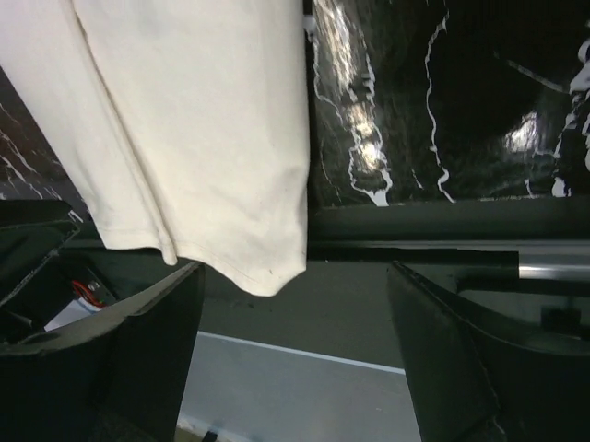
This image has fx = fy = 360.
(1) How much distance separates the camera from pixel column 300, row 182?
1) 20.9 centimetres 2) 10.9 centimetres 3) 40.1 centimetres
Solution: 1
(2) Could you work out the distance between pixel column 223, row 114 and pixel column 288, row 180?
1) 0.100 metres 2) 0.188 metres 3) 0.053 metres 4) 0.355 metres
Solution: 3
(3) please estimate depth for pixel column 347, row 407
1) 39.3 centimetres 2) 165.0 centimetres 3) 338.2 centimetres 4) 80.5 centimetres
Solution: 1
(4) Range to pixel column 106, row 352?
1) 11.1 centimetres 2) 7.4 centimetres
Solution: 2
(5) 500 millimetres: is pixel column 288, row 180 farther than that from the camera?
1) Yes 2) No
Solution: 2
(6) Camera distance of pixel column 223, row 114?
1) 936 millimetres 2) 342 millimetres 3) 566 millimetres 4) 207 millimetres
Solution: 4
